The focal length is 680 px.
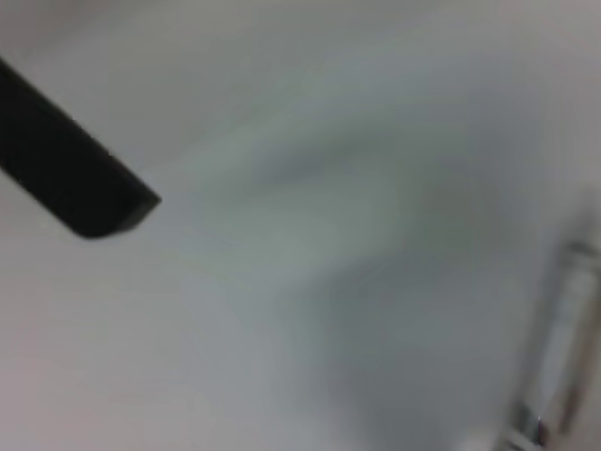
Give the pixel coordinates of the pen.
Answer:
[559,370]

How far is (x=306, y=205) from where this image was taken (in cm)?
18.6

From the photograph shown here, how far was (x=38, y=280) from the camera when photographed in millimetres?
196

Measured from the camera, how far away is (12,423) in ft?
0.654

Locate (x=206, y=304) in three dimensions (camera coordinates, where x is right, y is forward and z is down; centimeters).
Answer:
(-2.6, 19.1, 2.2)

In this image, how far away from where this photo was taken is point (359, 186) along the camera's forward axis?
0.184m

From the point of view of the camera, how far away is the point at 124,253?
193mm

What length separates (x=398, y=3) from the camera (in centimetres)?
18.0

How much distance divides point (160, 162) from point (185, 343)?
5.1 centimetres

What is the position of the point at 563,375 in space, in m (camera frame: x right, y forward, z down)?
(0.070, 0.181, 0.040)

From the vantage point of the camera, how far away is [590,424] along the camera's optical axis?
0.593ft

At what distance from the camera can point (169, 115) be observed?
7.43 inches

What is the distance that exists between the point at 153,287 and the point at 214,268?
0.71 inches

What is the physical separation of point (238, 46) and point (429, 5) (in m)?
0.052

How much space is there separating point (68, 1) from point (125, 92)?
0.096ft
